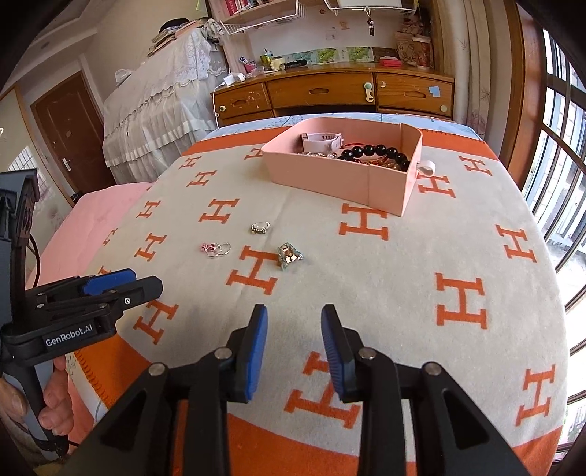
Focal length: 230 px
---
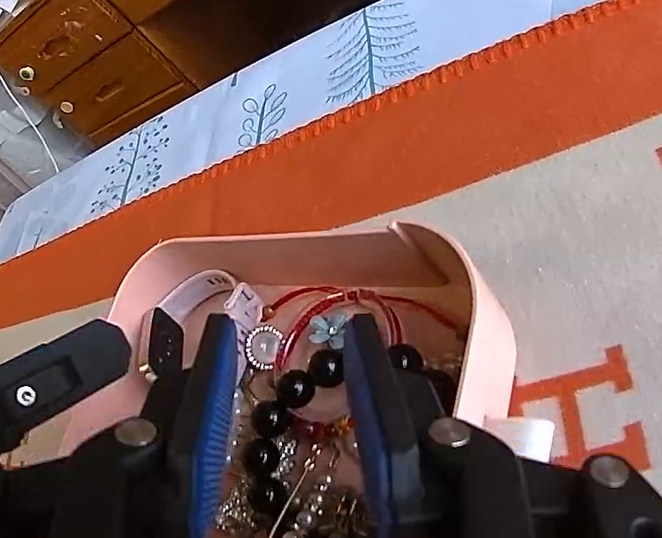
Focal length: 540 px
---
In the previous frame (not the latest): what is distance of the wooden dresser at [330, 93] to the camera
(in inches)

around 31.2 in

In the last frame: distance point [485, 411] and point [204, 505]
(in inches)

around 4.1 in

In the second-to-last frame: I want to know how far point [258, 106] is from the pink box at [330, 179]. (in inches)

around 39.4 in

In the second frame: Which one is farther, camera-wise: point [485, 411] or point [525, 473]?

point [485, 411]

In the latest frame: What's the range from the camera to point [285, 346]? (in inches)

around 9.2 in

